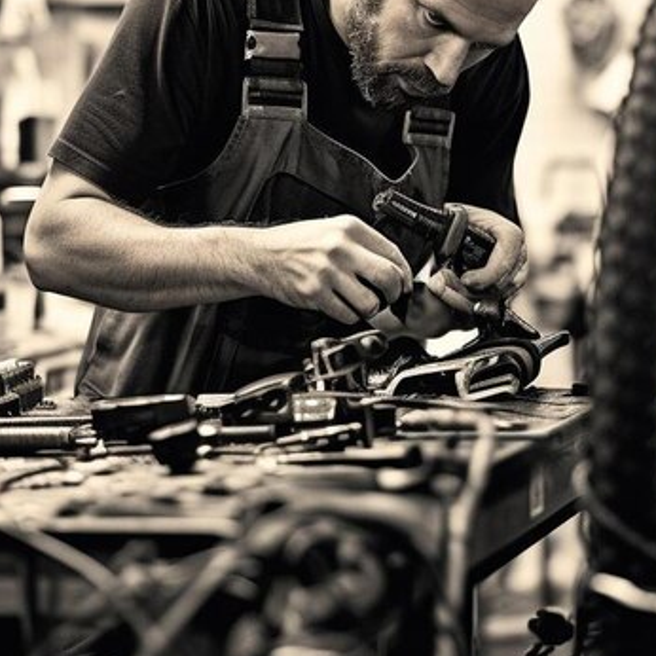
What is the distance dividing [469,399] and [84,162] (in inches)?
24.7

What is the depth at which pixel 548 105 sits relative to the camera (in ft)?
20.7

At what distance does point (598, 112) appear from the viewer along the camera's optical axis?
625cm

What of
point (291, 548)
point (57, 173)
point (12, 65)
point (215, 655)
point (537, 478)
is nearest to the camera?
point (291, 548)

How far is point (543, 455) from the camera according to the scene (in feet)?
5.94

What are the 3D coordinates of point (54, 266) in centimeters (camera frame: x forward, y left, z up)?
(241, 35, 8)

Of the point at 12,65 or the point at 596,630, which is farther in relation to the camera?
the point at 12,65

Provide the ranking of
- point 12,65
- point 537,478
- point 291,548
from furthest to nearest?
1. point 12,65
2. point 537,478
3. point 291,548

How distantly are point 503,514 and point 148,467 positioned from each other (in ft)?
1.09

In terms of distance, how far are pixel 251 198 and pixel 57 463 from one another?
81cm

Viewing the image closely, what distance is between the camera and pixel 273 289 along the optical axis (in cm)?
218

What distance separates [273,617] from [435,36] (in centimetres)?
131

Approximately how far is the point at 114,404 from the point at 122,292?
0.59 metres

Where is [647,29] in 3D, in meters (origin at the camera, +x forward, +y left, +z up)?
(1.53, -0.26, 0.25)

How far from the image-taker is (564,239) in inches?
241

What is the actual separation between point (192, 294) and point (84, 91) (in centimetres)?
33

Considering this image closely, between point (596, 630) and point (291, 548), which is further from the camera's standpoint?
point (596, 630)

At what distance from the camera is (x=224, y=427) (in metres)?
1.88

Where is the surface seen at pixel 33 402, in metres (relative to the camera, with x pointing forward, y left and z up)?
(2.23, 0.35, -0.09)

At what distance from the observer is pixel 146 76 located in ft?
7.92

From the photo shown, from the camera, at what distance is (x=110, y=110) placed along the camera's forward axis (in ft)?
7.84

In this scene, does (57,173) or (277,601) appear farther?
(57,173)

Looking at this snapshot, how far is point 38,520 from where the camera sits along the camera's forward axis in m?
1.47
